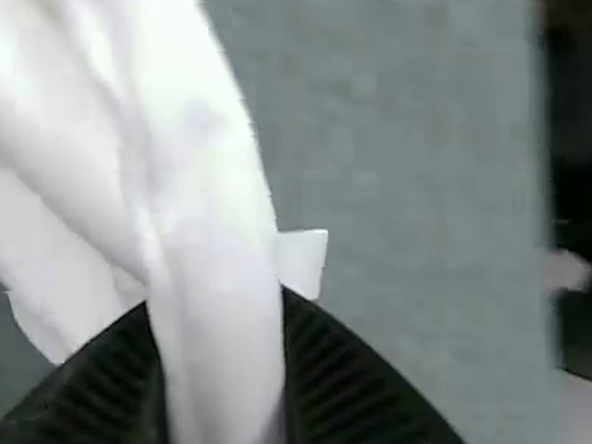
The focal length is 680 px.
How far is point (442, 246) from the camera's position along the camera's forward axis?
373mm

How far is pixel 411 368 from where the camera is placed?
0.37 metres

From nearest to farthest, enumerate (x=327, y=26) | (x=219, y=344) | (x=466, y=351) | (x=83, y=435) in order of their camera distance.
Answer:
(x=83, y=435)
(x=219, y=344)
(x=327, y=26)
(x=466, y=351)

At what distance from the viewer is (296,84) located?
0.31 m

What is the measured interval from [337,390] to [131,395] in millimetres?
31

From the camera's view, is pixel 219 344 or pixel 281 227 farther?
pixel 281 227

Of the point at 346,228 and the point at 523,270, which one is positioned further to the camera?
the point at 523,270

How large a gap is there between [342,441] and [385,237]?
263 millimetres

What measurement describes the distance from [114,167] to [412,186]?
25.0 cm

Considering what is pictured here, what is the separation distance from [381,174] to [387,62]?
56 mm

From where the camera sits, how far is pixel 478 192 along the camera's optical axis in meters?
0.38

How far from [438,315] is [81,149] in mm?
286

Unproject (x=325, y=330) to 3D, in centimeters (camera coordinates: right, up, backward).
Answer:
(0.5, -1.9, -11.7)

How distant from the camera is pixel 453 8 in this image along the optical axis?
1.163 ft

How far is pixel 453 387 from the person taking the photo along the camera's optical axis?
38.9 centimetres

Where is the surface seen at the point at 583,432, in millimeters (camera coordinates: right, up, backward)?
(415, -304, -1007)

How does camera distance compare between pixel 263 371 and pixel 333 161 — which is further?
pixel 333 161

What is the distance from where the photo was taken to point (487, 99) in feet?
1.23

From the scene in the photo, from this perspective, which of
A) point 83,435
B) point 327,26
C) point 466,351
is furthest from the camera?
point 466,351

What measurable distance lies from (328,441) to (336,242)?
0.24 meters

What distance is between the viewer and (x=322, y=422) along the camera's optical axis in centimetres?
9.7

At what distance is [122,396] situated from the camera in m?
0.10

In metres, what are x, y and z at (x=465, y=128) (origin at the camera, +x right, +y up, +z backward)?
(0.091, 0.051, -0.370)
